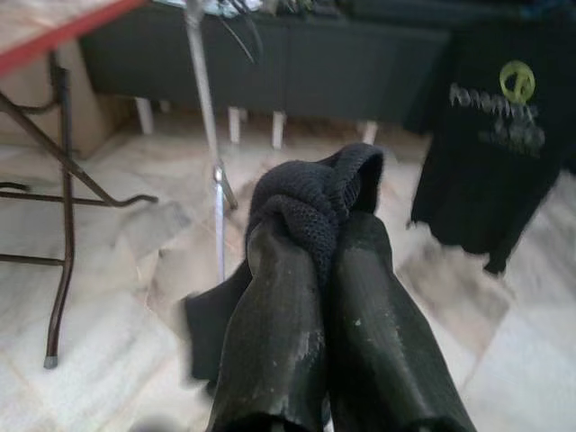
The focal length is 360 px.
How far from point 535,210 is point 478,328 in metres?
0.364

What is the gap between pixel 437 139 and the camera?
92.5 centimetres

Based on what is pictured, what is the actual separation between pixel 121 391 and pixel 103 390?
0.126ft

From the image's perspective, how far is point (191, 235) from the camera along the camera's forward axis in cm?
116.5

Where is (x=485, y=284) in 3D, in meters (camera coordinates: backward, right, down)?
(-1.098, 0.603, 0.199)

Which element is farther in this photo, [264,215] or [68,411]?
[68,411]

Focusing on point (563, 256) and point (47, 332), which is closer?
point (47, 332)

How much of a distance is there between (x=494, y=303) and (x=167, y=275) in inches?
37.51

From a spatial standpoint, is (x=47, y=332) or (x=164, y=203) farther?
(x=164, y=203)

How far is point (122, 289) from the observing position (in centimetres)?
98.6

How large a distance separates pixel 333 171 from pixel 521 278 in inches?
50.40

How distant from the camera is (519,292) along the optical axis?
1.086m

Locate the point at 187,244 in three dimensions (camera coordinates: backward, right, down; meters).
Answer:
(-1.133, -0.318, 0.077)

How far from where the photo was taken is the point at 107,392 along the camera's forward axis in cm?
79.2

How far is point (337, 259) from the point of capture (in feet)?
0.239

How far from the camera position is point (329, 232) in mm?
77

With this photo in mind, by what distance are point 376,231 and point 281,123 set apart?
1524mm

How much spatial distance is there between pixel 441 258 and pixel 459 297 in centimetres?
15.3

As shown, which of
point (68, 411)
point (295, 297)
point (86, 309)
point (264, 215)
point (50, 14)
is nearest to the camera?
point (295, 297)

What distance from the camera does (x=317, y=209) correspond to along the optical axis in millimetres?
80

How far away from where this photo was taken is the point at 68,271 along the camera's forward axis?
0.881 m

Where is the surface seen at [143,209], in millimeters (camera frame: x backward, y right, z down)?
(-1237, -500, -37)

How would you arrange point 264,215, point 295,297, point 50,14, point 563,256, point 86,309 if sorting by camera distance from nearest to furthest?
point 295,297, point 264,215, point 50,14, point 86,309, point 563,256
